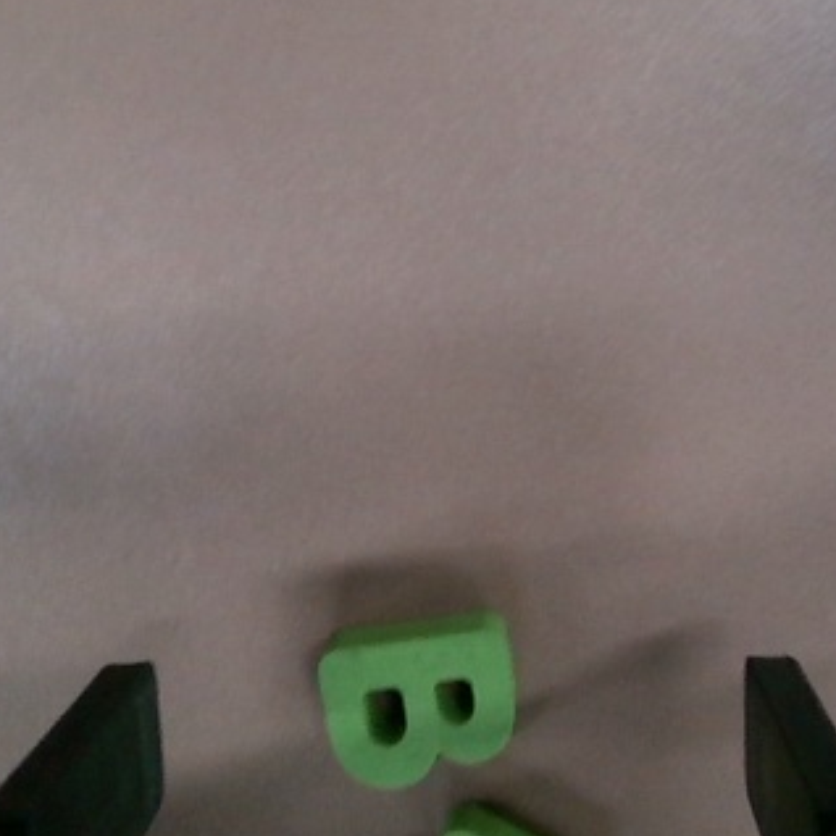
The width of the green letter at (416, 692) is 3 centimeters.
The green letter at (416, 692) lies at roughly 16 centimeters from the camera.
